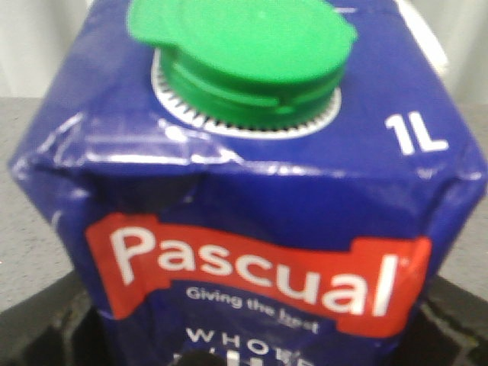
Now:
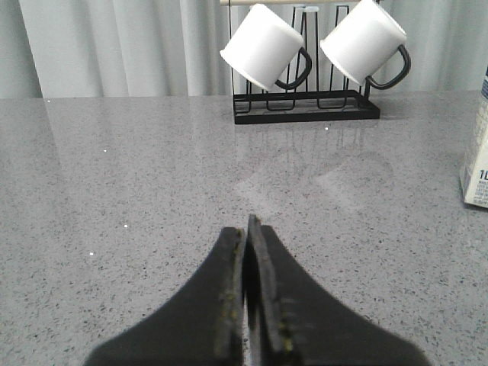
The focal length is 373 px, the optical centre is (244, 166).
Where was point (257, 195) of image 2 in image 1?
out of view
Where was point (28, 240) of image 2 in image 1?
out of view
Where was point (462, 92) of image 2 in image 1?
[476, 110]
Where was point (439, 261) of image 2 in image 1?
out of view
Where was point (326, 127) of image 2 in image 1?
hidden
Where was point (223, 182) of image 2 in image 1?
out of view
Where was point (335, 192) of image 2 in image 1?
out of view
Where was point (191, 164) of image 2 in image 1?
hidden
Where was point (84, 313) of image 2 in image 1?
out of view
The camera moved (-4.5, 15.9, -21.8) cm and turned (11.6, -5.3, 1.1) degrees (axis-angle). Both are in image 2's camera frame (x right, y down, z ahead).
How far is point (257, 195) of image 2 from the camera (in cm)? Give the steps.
Same point in image 1: out of view, so can't triangulate
Depth ≈ 37.6 cm
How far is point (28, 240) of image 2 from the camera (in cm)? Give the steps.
Same point in image 1: out of view, so can't triangulate
Depth ≈ 31.9 cm
